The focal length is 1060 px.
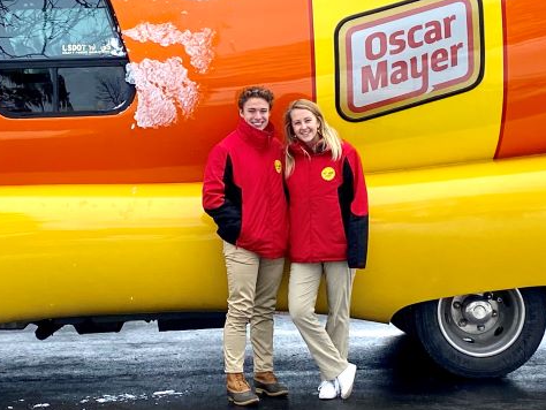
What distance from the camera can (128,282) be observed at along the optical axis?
5.81 metres

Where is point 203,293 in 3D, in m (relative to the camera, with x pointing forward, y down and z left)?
(5.88, 0.48, 0.38)

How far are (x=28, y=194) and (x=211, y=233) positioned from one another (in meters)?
1.04

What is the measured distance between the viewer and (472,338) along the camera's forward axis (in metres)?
6.16

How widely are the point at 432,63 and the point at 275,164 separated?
108 cm

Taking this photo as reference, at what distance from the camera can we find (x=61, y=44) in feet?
19.4

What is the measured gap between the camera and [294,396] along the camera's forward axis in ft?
19.3

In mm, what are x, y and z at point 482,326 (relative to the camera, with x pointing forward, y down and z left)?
(6157, 691, -1193)

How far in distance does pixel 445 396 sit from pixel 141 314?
1.72 metres

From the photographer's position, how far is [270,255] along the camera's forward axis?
5653 millimetres

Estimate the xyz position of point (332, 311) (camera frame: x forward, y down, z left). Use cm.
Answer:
(583, 58, -32)

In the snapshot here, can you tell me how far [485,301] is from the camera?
6102mm

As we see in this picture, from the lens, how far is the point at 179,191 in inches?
234

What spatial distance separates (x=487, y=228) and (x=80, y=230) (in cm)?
222

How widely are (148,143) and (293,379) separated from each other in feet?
5.35

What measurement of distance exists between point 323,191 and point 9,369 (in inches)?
101

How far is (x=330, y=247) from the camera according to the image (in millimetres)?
5587

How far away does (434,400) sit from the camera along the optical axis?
5.79 metres
